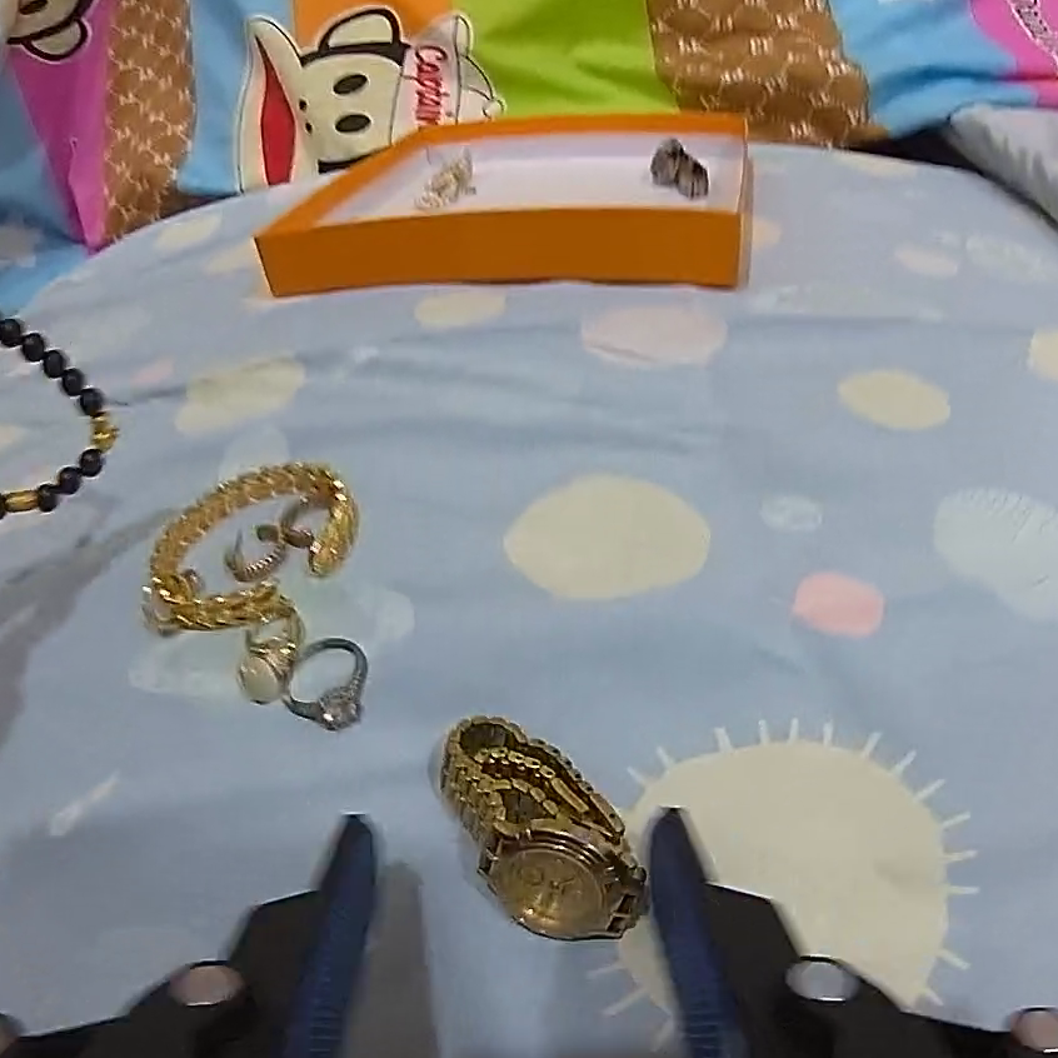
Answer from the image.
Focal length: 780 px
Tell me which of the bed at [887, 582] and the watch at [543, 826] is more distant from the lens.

bed

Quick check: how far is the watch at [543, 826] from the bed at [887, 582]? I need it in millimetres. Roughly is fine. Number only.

97

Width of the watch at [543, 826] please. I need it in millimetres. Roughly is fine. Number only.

25

